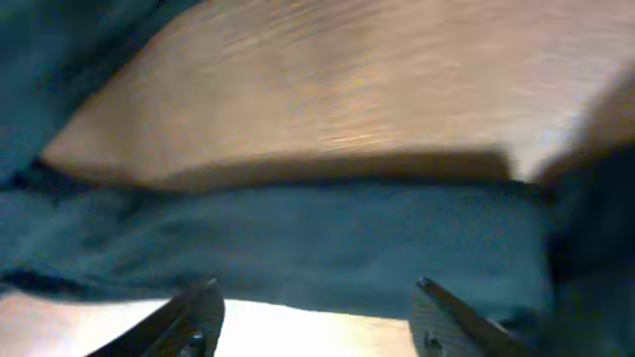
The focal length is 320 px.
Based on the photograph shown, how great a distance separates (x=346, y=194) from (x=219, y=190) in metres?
0.110

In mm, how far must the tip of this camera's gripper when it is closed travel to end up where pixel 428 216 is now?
122

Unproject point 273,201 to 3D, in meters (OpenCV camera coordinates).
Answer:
(-0.031, 0.018, 0.241)

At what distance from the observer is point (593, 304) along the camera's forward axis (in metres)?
0.164

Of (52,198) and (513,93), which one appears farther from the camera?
(52,198)

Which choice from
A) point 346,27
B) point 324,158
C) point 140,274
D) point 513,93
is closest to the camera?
point 513,93

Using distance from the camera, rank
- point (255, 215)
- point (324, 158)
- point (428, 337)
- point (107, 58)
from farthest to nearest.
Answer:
point (107, 58) → point (255, 215) → point (324, 158) → point (428, 337)

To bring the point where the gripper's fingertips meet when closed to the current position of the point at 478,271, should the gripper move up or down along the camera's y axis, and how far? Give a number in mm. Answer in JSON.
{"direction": "down", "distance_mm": 21}

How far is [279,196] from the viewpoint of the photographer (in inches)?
9.37

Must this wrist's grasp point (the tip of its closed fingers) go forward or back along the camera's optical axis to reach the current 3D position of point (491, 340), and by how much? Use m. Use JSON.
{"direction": "back", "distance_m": 0.036}

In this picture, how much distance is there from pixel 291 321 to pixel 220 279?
0.073 m

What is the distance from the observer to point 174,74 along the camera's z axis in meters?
0.255

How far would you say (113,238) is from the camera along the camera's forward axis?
0.325 m

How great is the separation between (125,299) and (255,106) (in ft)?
0.936

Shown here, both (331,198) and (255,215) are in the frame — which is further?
(255,215)

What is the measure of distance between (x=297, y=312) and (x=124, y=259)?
194mm

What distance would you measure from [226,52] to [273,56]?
39mm

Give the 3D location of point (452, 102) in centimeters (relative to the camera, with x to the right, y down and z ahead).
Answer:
(7.6, -4.1, 17.7)

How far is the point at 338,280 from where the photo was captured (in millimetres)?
236

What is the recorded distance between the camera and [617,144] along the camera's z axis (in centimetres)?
15.1

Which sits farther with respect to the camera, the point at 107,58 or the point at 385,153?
the point at 107,58

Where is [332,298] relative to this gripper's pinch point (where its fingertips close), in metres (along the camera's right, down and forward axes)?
(0.014, 0.058, 0.149)

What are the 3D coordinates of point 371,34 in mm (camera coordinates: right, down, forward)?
(33, -83, 186)

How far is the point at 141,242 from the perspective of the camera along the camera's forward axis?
31.1 centimetres

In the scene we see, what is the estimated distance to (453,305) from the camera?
0.073 meters

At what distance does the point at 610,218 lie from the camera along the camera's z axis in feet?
0.506

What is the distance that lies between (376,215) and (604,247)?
0.379ft
